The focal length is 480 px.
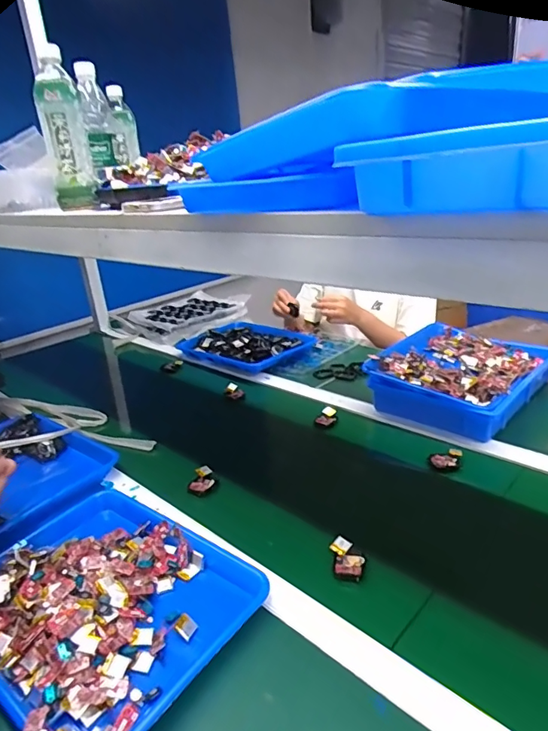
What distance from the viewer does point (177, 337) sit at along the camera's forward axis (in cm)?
135.5

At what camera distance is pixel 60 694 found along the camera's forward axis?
0.442 meters

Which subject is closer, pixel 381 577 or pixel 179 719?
pixel 179 719

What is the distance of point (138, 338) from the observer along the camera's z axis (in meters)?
1.382

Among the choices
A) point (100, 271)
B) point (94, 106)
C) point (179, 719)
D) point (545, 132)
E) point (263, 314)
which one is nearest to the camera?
point (545, 132)

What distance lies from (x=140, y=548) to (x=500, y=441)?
57.4 cm

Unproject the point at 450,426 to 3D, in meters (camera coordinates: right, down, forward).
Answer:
(0.295, 0.101, 0.801)

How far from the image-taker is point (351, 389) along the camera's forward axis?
102.7cm

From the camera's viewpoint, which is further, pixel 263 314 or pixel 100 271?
pixel 263 314

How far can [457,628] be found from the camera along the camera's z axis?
19.63 inches

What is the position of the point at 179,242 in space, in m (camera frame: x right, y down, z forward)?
(-0.097, -0.126, 0.492)

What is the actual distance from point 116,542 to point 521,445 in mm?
632

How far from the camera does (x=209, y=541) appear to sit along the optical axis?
599mm

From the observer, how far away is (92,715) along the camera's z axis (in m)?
0.434

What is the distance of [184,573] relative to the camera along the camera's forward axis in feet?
1.878

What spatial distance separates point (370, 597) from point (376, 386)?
418mm

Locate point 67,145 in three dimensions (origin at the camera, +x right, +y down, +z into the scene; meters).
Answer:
(-0.289, -0.309, 0.672)

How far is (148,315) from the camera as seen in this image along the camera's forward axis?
1.459 metres

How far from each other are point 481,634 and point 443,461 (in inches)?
10.77

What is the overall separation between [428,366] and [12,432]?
2.507 ft

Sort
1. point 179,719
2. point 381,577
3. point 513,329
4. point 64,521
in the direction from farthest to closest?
1. point 513,329
2. point 64,521
3. point 381,577
4. point 179,719

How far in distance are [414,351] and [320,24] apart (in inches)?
85.44

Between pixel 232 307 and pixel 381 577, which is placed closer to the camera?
pixel 381 577
